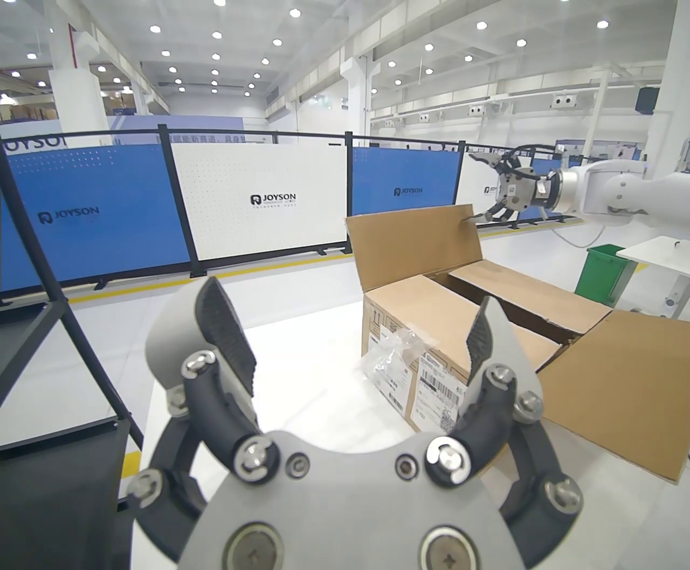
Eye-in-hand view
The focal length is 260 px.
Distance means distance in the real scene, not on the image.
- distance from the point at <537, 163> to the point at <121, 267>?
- 4.85 m.
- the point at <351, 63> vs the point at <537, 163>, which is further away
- The point at <351, 63>.
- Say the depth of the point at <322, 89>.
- 6.60 m.
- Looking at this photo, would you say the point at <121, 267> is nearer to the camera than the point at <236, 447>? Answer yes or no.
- No.
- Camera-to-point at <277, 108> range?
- 6.87 m.
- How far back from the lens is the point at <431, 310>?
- 0.35 m.
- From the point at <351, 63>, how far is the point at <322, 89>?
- 1.63 m.
